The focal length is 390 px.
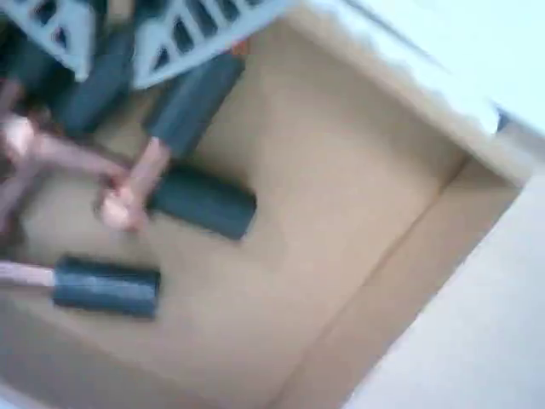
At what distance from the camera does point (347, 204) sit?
0.655 ft

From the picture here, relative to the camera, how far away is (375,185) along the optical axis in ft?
0.646

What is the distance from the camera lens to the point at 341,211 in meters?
0.201

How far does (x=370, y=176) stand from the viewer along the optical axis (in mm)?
195

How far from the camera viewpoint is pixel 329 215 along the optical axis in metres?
0.201

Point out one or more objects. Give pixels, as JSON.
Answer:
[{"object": "black sleeve", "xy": [89, 97]}, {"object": "cardboard box", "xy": [400, 282]}]

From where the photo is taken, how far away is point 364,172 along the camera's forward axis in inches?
7.65

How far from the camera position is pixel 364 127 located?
0.612 ft

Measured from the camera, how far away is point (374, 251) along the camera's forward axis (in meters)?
0.208
